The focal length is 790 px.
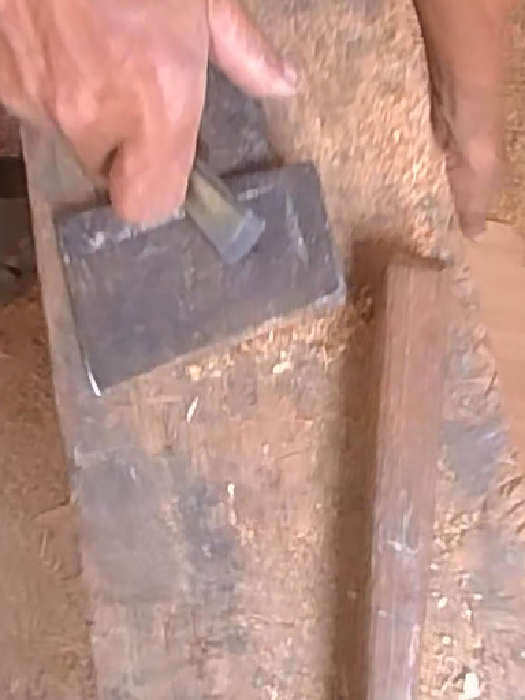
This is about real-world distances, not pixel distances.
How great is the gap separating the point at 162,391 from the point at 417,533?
11.7 centimetres

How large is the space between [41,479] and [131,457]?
0.633 meters

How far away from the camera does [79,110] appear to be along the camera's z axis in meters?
0.265

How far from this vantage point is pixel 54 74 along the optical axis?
10.34 inches

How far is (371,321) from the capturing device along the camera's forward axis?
334 mm

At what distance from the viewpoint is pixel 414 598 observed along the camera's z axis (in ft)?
0.974

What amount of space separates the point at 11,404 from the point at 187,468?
0.673 metres

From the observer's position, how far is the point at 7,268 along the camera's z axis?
0.967m

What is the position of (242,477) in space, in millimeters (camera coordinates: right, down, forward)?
(-7, 51, 328)

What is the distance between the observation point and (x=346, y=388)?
1.092ft

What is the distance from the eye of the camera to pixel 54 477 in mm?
917

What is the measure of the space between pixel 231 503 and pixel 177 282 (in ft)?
0.302

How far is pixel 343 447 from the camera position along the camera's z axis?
32.9cm

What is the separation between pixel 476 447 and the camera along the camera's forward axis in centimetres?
33.0

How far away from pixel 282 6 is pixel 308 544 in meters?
0.242

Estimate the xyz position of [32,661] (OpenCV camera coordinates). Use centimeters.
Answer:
(-23.7, 32.1, 87.5)

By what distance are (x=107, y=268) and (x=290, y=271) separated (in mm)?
77

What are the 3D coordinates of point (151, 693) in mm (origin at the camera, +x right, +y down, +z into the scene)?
(-41, 129, 314)
